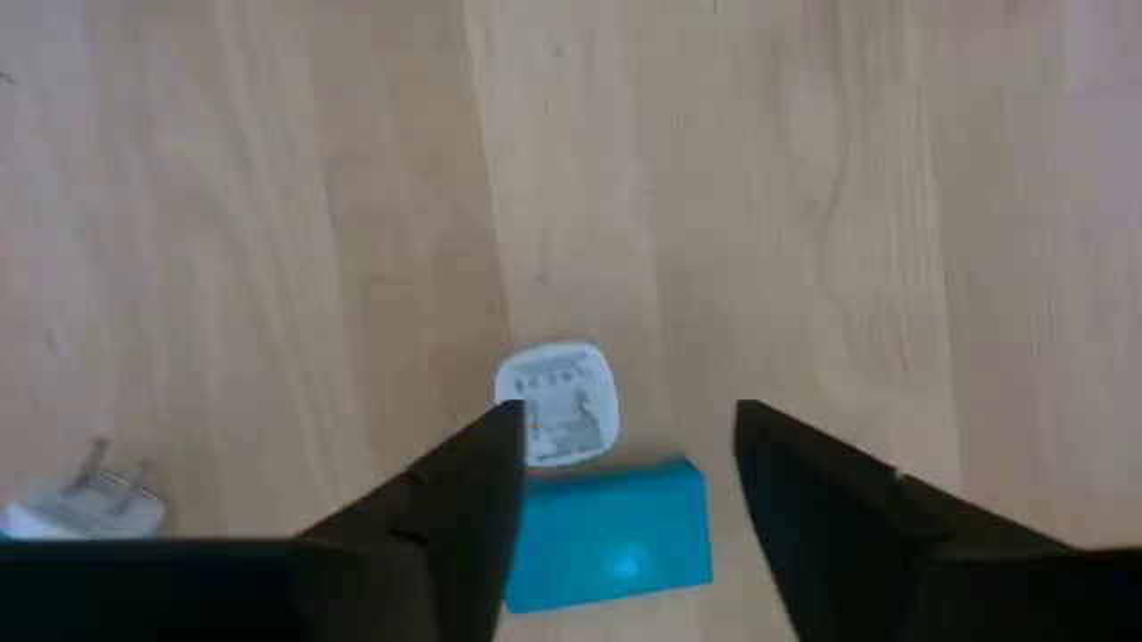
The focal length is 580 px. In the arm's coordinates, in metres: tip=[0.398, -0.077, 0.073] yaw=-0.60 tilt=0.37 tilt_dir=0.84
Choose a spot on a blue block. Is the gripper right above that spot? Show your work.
Blue block: at (607, 526)
Where the gripper would land: (608, 404)
Gap right in the picture: about 0.002 m
Gap up in the picture: about -0.037 m
Picture right, in the arm's axes = (cos(yaw), sin(yaw)) = (cos(-0.60), sin(-0.60)) = (0.825, -0.565)
Picture up, in the arm's axes = (-sin(yaw), cos(yaw)) = (0.565, 0.825)
Move = gap right * picture right + gap up * picture up = 0.002 * (0.825, -0.565) + (-0.037) * (0.565, 0.825) = (-0.019, -0.032) m
Goal = tip + move = (0.398, -0.077) + (-0.019, -0.032) = (0.379, -0.109) m
Distance to move = sqrt((-0.019)^2 + (-0.032)^2) = 0.037 m
Lined up (within 0.02 m)? 0.037 >= 0.02, so no
